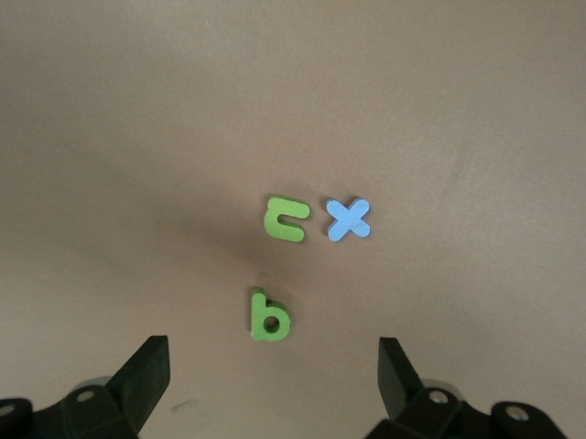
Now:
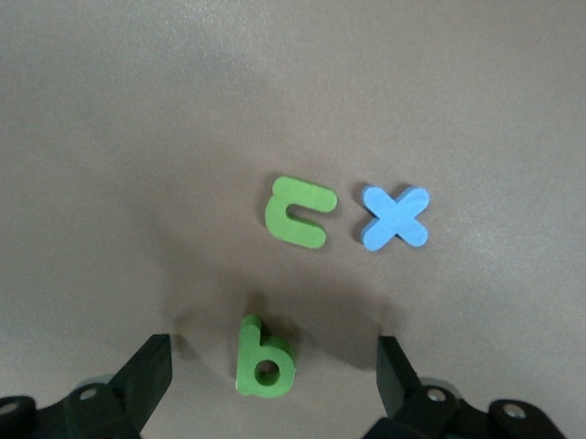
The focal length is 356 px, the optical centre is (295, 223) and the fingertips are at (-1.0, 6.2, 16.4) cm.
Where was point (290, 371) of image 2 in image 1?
[286, 322]
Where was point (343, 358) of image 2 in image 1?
[323, 312]
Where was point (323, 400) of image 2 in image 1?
[311, 341]
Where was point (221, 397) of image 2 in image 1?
[241, 343]
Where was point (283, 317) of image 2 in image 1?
[279, 287]
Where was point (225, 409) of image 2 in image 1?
[244, 350]
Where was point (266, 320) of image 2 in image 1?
[268, 289]
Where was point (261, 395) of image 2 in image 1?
[268, 340]
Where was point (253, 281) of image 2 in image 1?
[258, 264]
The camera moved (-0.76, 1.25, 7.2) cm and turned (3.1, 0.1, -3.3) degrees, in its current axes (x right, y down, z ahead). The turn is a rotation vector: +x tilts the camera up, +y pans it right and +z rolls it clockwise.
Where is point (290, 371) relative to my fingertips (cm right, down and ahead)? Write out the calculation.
Match in image 1: (286, 322)
Lens distortion: small
With the camera's turn undone = (286, 322) rotated by (-3.1, -0.1, 3.3) degrees = (279, 342)
Disparity in y = 342 - 371 = -29 px
Pixels from centre = 342 - 223 = 119 px
Depth = (focal length * move down - pixels from centre * move ahead) / disparity = (356 * 1.25 - 119 * 7.2) / (-29) = (445 - 856.8) / (-29) = -411.8 / (-29) = 14.2 cm
Right of the camera = (x - centre x) * depth / focal length = (290 - 295) * 14.2 / 356 = -0.2 cm
Down from the camera = (y - centre y) * depth / focal length = (371 - 223) * 14.2 / 356 = 5.9 cm
From the fingertips = (right, down, depth) - fingertips = (-0.2, 5.9, 14.2) - (-1.0, 6.2, 16.4) = (0.8, -0.3, -2.2) cm
Between the fingers? yes
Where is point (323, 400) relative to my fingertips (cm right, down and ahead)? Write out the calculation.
Match in image 1: (311, 341)
Lens distortion: small
With the camera's turn undone = (311, 341) rotated by (-3.1, -0.1, 3.3) degrees = (303, 364)
Disparity in y = 364 - 400 = -36 px
Pixels from centre = 364 - 223 = 141 px
Depth = (focal length * move down - pixels from centre * move ahead) / disparity = (356 * 1.25 - 141 * 7.2) / (-36) = (445 - 1015.2) / (-36) = -570.2 / (-36) = 15.8 cm
Right of the camera = (x - centre x) * depth / focal length = (323 - 295) * 15.8 / 356 = 1.2 cm
Down from the camera = (y - centre y) * depth / focal length = (400 - 223) * 15.8 / 356 = 7.9 cm
From the fingertips = (right, down, depth) - fingertips = (1.2, 7.9, 15.8) - (-1.0, 6.2, 16.4) = (2.2, 1.7, -0.6) cm
Between the fingers? maybe
